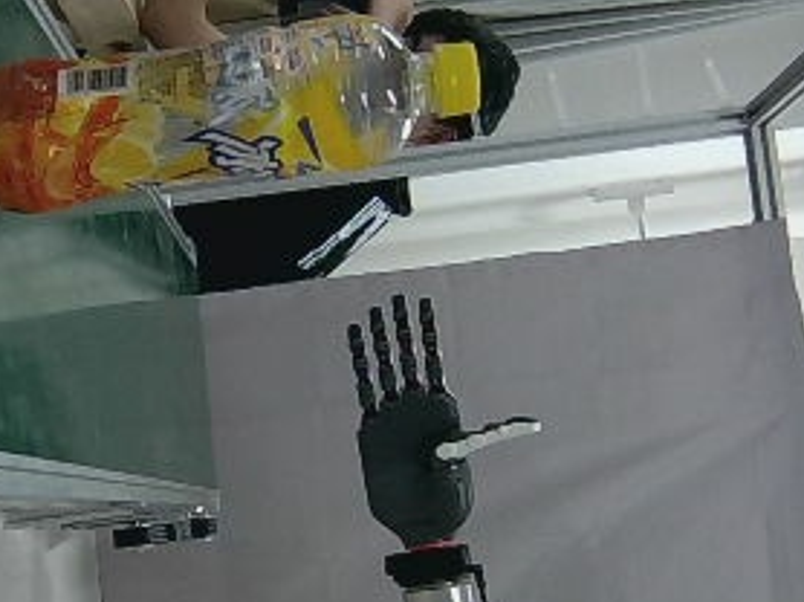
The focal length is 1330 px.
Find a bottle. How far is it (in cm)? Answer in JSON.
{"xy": [322, 94], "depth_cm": 58.6}
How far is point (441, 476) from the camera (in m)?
1.348
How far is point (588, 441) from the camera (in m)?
1.704
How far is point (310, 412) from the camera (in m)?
1.736
